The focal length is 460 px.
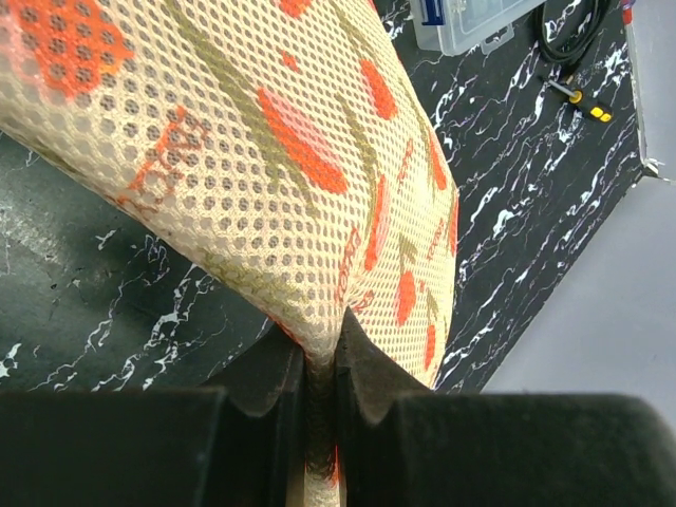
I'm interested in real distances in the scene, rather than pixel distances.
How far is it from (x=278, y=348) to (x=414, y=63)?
1.184ft

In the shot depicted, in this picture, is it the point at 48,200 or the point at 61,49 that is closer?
the point at 61,49

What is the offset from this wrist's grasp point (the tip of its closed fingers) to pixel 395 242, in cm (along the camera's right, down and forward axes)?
(2.6, -2.3, 1.0)

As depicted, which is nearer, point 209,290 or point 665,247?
point 209,290

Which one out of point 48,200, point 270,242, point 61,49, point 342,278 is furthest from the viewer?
point 48,200

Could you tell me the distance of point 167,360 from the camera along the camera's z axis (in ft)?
1.181

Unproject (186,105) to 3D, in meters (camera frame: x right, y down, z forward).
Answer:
(-0.027, -0.026, 0.080)

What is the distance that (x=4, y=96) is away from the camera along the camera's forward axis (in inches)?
2.49

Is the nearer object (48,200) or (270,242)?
(270,242)

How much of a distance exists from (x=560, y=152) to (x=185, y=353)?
519 mm

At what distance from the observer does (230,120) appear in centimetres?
8.8

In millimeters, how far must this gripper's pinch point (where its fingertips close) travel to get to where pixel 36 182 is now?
216

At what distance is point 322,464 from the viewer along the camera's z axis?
3.93 inches

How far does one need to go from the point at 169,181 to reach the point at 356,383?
48 mm

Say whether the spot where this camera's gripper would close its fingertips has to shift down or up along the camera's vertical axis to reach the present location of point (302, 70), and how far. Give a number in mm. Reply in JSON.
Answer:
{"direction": "up", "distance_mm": 67}

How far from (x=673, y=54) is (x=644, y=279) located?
1.094ft

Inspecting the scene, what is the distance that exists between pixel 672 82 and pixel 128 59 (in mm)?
771

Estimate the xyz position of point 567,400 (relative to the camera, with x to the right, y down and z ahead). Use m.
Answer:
(0.017, 0.011, 0.034)

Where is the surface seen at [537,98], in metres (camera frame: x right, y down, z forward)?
(0.227, -0.177, 0.525)

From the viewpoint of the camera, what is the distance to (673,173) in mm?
774

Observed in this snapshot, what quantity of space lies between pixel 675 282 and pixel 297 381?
2.673 ft

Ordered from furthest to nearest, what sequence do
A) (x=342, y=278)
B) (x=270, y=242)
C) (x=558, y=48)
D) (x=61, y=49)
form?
(x=558, y=48) > (x=342, y=278) > (x=270, y=242) > (x=61, y=49)

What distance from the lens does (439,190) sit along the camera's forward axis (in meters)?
0.202

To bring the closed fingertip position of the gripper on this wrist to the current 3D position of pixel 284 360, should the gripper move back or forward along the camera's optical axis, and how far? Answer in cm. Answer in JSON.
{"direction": "back", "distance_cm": 5.5}

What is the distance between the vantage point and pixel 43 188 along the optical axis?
0.876 feet

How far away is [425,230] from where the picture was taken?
18.6 centimetres

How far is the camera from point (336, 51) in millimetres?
140
